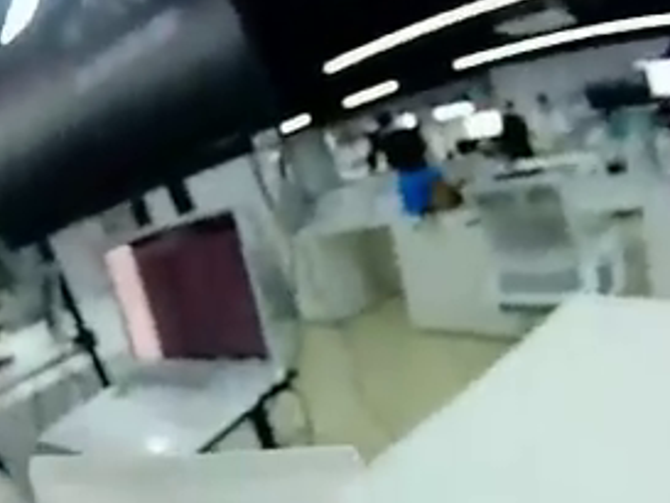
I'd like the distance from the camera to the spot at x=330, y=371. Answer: approximately 119 inches
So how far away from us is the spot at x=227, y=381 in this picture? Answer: approximately 28 inches
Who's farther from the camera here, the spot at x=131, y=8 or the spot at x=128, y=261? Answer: the spot at x=128, y=261
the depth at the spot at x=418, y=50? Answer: approximately 194 inches
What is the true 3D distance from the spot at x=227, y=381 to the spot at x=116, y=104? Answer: approximately 16 inches
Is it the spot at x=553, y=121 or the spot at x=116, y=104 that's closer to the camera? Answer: the spot at x=116, y=104
